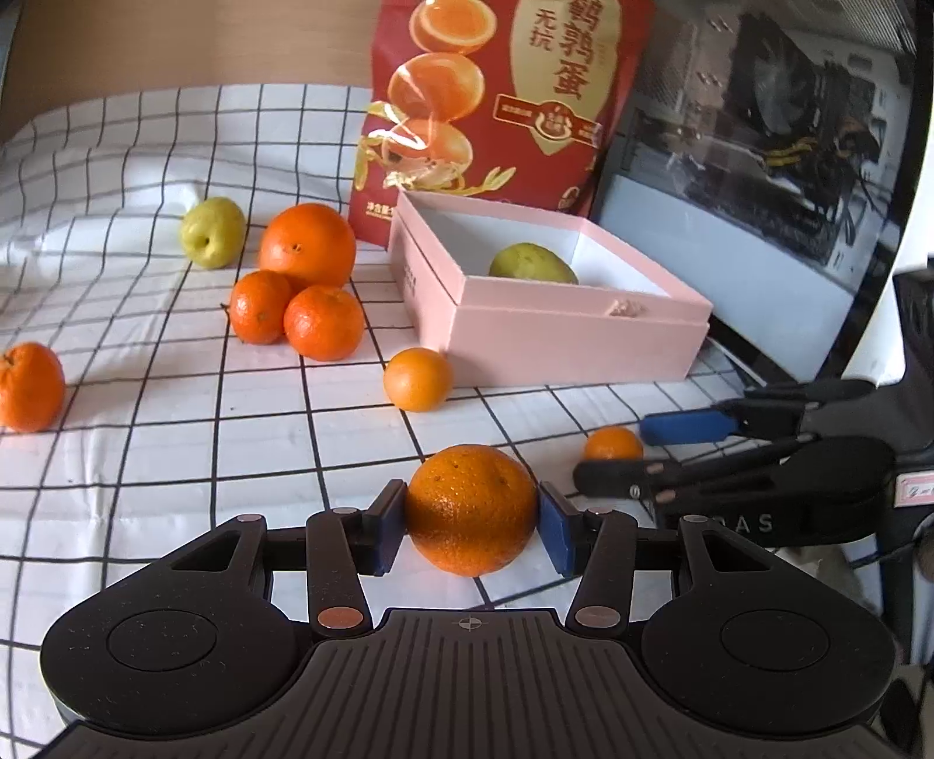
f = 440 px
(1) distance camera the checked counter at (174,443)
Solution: I'd estimate 16.7 centimetres.
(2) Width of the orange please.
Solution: 4.0 centimetres
